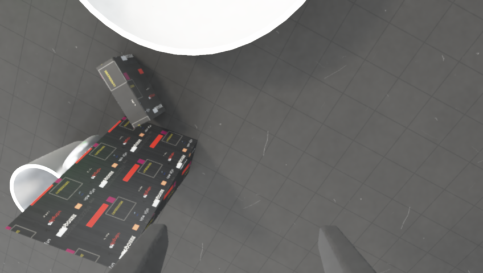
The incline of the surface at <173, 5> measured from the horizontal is 35 deg.
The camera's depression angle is 69 deg.
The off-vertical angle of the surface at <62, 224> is 16 deg.
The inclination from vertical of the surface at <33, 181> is 1 deg.
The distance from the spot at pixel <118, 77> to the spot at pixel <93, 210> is 13 cm.
